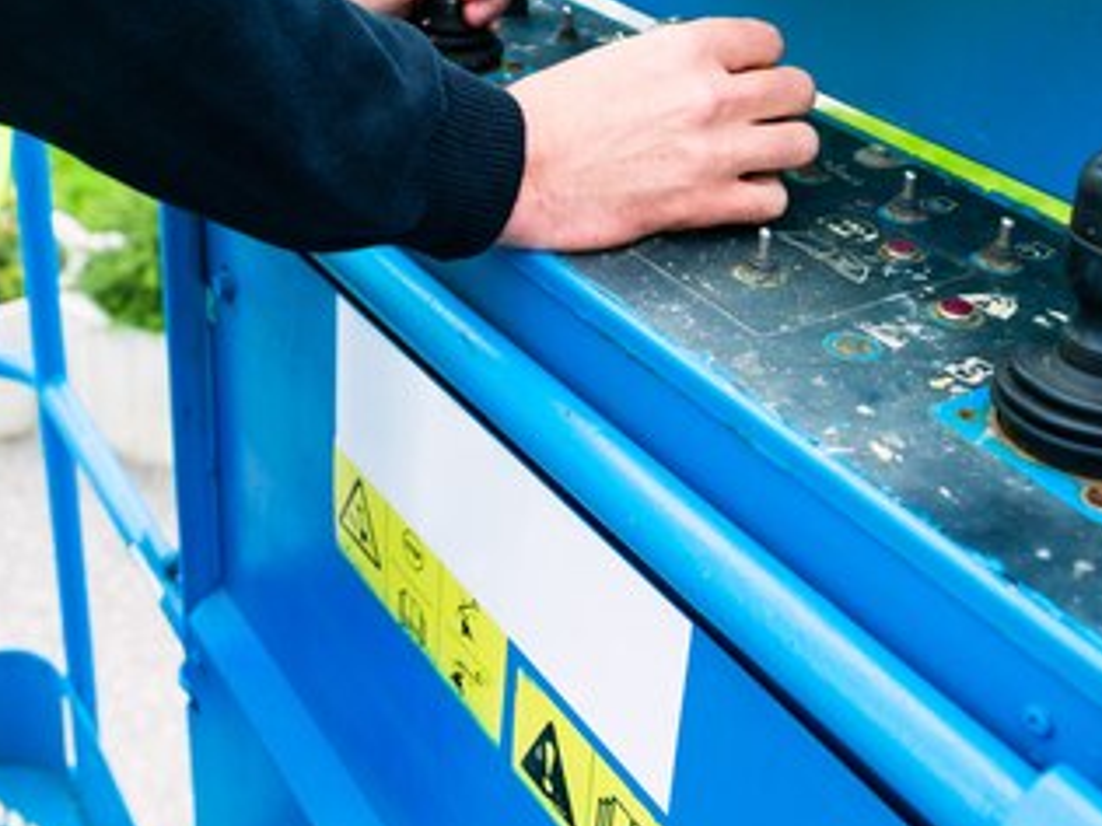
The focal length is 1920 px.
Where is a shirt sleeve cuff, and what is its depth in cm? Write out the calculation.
Location: (470, 169)
Opposite edges: (453, 257), (488, 85)
Size in pixels = sqrt((488 - 453)^2 + (257 - 85)^2) = 176 px
True size: about 7.8 cm
Depth = focal length * true size / size in pixels = 1920 * 7.8 / 176 = 85.1 cm
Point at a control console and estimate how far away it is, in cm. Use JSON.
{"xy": [1026, 383], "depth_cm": 76.0}
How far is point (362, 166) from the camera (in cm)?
81.6
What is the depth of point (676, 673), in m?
0.854
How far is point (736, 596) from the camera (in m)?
0.767
